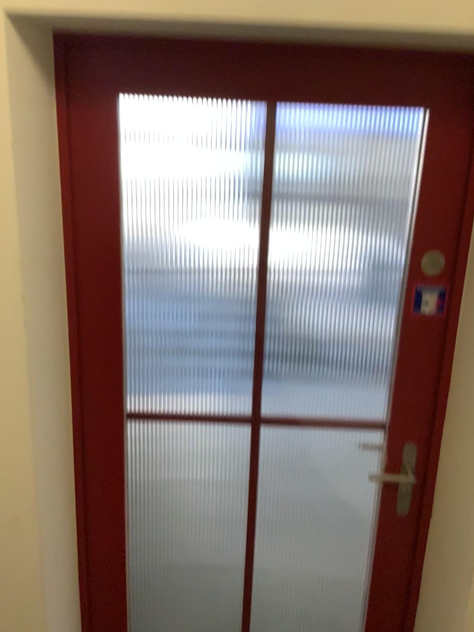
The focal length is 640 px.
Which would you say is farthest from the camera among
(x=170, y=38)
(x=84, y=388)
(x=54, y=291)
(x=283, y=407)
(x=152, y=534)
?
(x=152, y=534)

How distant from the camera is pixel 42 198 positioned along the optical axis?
4.80ft

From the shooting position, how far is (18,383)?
1388 millimetres

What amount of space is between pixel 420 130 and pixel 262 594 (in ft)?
6.52

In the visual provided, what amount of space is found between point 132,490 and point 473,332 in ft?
7.54

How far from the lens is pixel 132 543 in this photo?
3008mm

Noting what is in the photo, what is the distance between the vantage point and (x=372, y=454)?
6.32ft

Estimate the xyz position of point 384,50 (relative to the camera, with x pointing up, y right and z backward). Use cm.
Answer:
(62, 34, -148)

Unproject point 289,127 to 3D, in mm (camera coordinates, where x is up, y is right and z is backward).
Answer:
(472, 131, -1596)

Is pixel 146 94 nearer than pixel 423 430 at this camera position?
Yes

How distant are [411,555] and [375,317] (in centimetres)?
123

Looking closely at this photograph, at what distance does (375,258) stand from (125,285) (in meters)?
1.25

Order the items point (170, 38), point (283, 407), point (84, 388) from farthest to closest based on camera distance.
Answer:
point (283, 407)
point (84, 388)
point (170, 38)

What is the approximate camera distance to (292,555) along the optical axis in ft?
9.31

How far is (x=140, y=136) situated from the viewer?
158 cm

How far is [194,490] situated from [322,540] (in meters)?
0.75

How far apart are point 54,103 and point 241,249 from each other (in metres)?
0.59

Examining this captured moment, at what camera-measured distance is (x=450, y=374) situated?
1736mm

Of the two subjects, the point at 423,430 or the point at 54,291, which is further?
the point at 423,430

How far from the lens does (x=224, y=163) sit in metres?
1.62

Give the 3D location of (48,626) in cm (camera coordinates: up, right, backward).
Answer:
(-78, -47, -162)

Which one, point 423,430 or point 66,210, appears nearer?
point 66,210

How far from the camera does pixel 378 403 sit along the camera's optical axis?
9.56ft
